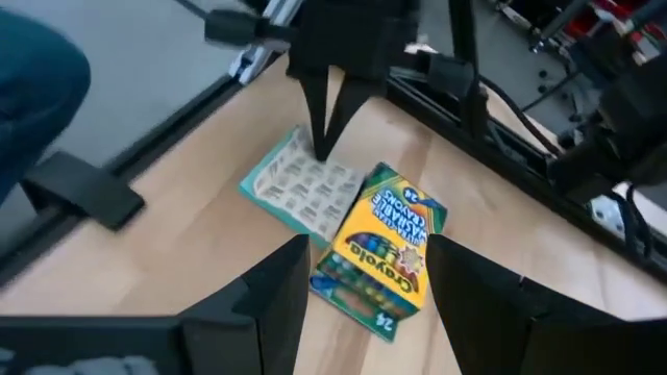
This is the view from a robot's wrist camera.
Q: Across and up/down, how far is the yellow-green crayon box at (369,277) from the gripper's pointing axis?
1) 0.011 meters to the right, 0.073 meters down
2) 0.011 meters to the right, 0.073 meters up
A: 1) 0.011 meters to the right, 0.073 meters down
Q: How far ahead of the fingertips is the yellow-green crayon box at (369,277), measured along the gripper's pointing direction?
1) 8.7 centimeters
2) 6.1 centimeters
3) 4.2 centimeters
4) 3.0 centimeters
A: 1) 8.7 centimeters
